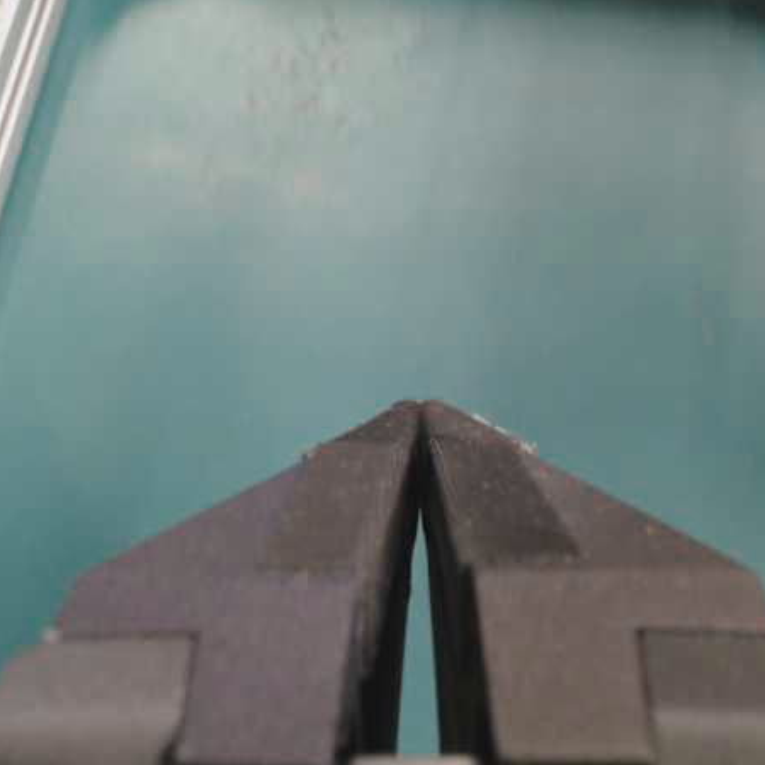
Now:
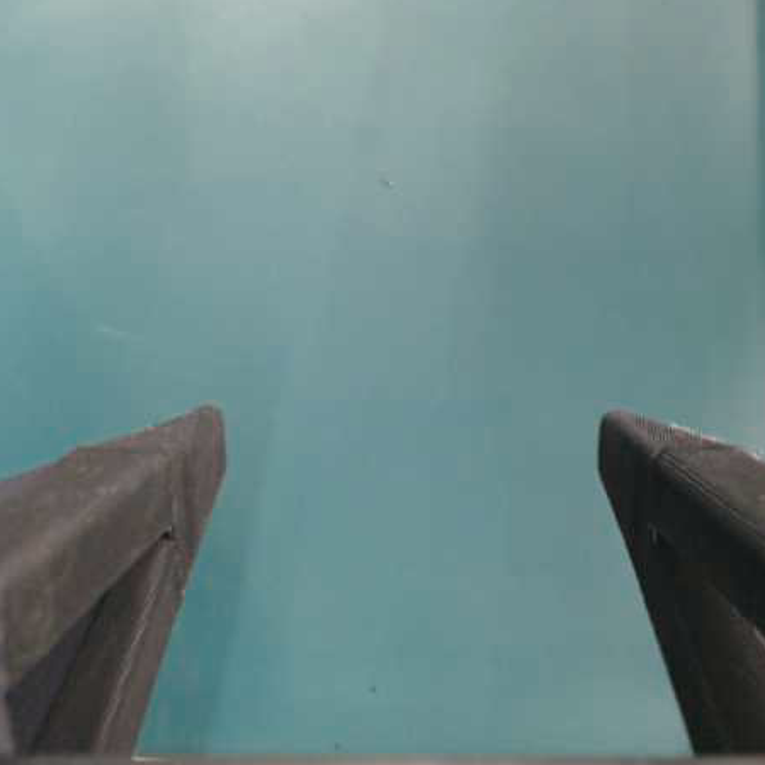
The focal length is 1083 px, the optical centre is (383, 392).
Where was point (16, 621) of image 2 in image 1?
on the gripper
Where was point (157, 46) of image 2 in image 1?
[214, 281]
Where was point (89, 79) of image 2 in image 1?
[143, 313]
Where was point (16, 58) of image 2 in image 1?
[69, 289]
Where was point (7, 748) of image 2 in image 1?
on the gripper
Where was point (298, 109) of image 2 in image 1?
[357, 350]
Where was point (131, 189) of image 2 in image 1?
[181, 431]
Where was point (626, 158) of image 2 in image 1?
[698, 411]
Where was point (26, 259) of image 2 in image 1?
[67, 503]
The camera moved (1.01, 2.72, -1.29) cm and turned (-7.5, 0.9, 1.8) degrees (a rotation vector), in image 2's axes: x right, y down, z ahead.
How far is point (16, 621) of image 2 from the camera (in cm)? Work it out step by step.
Same point in image 1: it moves with the camera, so can't triangulate
Depth ≈ 9.3 cm
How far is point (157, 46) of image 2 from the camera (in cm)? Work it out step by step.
Same point in image 1: (214, 281)
Lens distortion: small
Corrected for the turn = (214, 281) rotated by (7.5, -0.9, -1.8) degrees = (187, 140)
Shift in y = 140 - 46 = 94 px
Pixels from centre = 140 - 392 = -252 px
Depth = (focal length · move down - pixels from centre · move ahead) / shift = (1083 · 2.72 - (-252) · (-1.29)) / 94 = (2945.76 - 325.08) / 94 = 2620.68 / 94 = 27.9 cm
